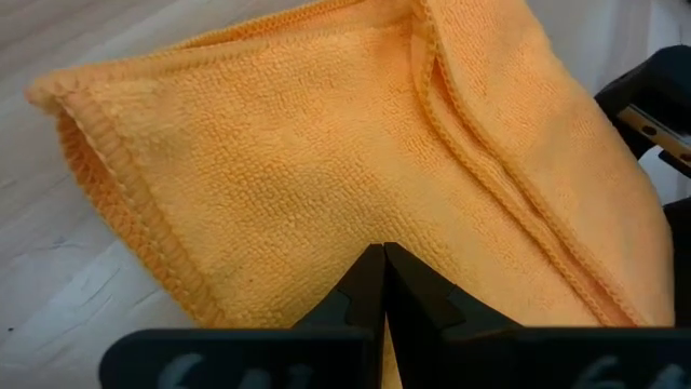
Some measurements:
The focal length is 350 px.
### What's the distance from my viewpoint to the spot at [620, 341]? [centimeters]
Estimated at 3.4cm.

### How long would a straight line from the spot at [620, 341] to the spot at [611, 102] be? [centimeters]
Just about 19.6cm.

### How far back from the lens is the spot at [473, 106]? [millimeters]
Somewhere near 147mm.

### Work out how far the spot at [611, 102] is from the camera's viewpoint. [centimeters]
Roughly 18.2cm from the viewpoint.

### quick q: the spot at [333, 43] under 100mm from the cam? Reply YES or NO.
NO.

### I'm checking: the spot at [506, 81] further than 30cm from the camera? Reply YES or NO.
NO.

